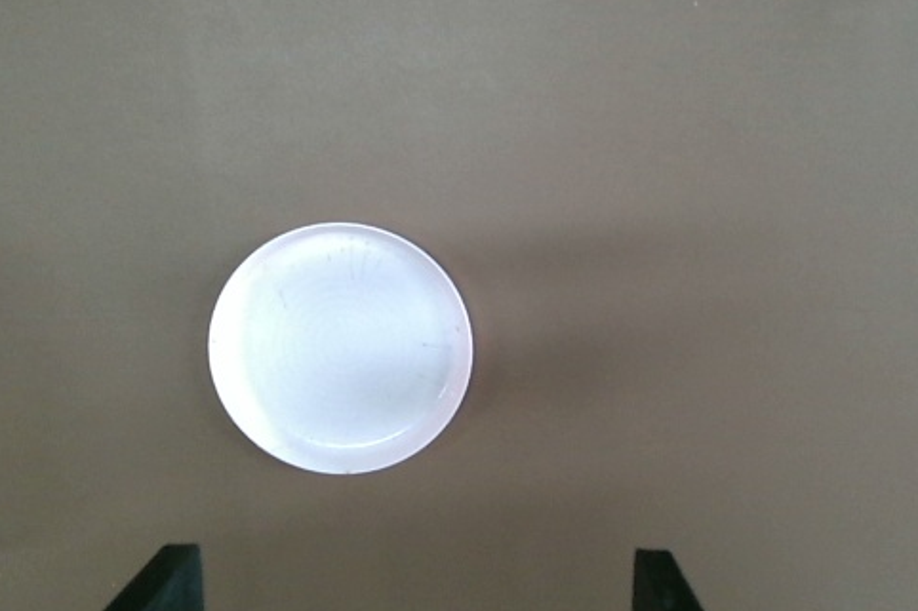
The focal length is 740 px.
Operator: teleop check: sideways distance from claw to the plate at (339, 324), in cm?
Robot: Something like 8 cm left.
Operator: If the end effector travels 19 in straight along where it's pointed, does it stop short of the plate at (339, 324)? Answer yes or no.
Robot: no
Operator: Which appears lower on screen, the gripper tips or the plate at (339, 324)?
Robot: The gripper tips are lower in the image.
